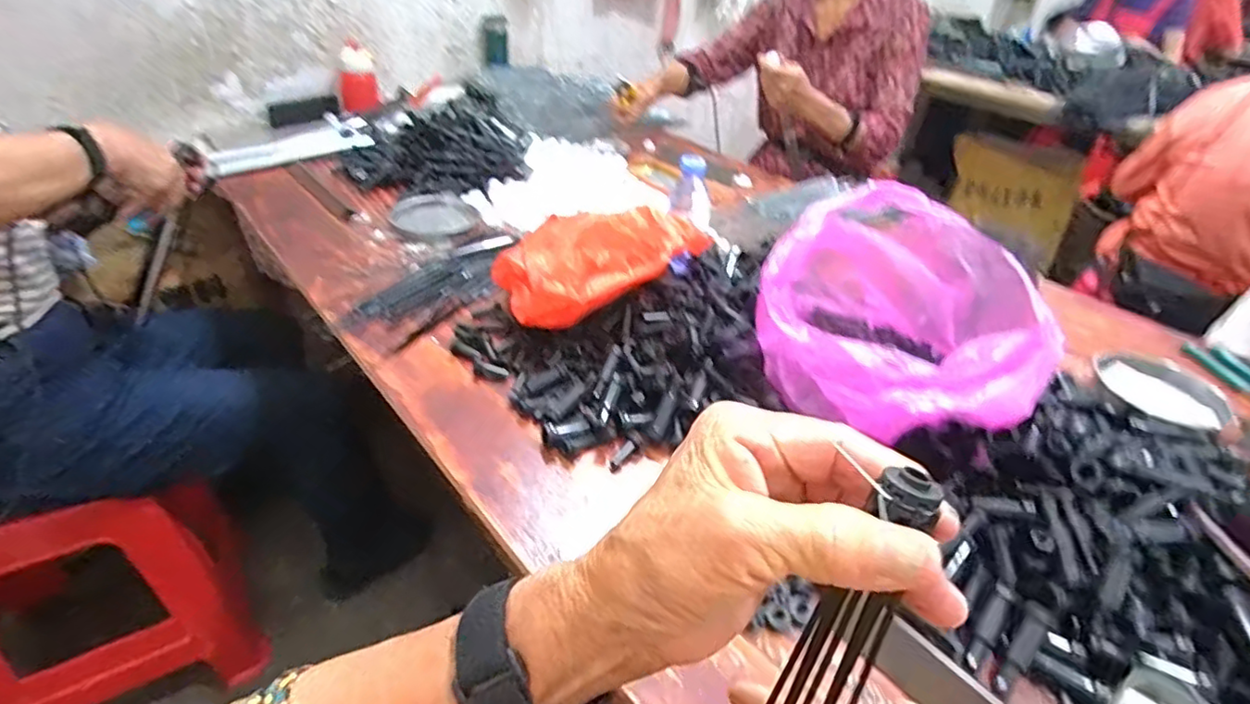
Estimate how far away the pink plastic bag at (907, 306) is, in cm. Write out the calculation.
Edge pixels: (755, 335), (1063, 335)
Actual span: about 29.3 cm
Span in pixels = 1063 - 755 = 308 px
Focal length: about 620 px
Distance = focal length * actual span / span in pixels = 620 * 29.3 / 308 = 59.0 cm
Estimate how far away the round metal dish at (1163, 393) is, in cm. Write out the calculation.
Edge pixels: (1094, 361), (1232, 421)
Actual span: about 16.7 cm
Span in pixels = sqrt((1232 - 1094)^2 + (421 - 361)^2) = 150 px
Distance = focal length * actual span / span in pixels = 620 * 16.7 / 150 = 69.0 cm
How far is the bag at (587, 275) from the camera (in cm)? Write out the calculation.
Edge pixels: (513, 318), (689, 219)
Actual span: about 24.0 cm
Span in pixels = sqrt((689 - 513)^2 + (318 - 219)^2) = 202 px
Distance = focal length * actual span / span in pixels = 620 * 24.0 / 202 = 73.7 cm
